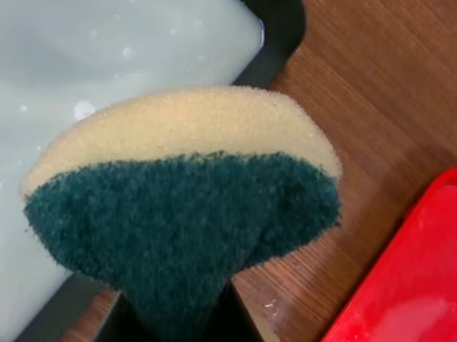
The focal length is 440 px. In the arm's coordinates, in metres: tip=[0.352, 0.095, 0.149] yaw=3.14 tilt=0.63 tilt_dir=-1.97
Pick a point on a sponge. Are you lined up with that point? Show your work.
Sponge: pixel (182, 190)
Spot straight below the gripper: (101, 216)
Error right in the picture ≈ -0.010 m, ignoring height (the point only appears right of the landing spot because of the viewpoint)
Error up in the picture ≈ 0.020 m
Picture right, in the arm's axes = (cos(yaw), sin(yaw)) = (cos(3.14), sin(3.14)) = (-1.000, 0.002)
Picture up, in the arm's axes = (-sin(yaw), cos(yaw)) = (-0.002, -1.000)
Move = error right * picture right + error up * picture up = -0.010 * (-1.000, 0.002) + 0.020 * (-0.002, -1.000) = (0.010, -0.020) m
Target = tip + move = (0.352, 0.095) + (0.010, -0.020) = (0.362, 0.075) m
Distance to move = sqrt(0.010^2 + (-0.020)^2) = 0.022 m
Lined up (within 0.02 m)? 0.022 >= 0.02, so no
